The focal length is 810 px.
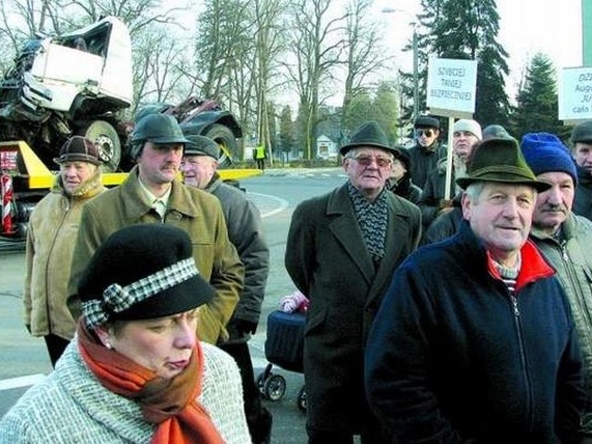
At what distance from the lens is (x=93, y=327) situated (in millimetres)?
2005

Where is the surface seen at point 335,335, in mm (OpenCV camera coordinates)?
(188, 543, 3869)

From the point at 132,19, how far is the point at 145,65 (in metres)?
6.00

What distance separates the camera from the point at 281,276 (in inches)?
463

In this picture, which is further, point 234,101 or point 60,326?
point 234,101

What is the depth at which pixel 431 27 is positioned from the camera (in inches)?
2019

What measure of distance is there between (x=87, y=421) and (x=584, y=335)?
6.45ft

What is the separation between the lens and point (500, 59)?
163 ft

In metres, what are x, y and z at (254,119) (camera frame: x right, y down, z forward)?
(-3.68, -9.05, 71.66)

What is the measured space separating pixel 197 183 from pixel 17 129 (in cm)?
1121

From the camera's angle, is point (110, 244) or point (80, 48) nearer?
point (110, 244)

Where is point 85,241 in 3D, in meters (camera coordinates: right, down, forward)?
(-0.97, 0.09, 3.71)

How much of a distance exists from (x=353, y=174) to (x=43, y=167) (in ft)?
36.4

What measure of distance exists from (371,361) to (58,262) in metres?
2.41

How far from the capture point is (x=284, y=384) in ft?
19.7

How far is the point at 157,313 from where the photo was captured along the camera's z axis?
6.44 ft

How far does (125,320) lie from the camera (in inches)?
77.4

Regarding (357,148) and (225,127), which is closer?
(357,148)

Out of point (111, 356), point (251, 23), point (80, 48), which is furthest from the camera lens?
point (251, 23)

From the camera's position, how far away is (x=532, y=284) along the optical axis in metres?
2.81

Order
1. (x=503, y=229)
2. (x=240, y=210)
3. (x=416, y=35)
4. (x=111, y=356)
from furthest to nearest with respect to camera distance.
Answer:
(x=416, y=35), (x=240, y=210), (x=503, y=229), (x=111, y=356)

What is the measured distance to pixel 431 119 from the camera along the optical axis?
749 cm

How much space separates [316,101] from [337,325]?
69.9 metres
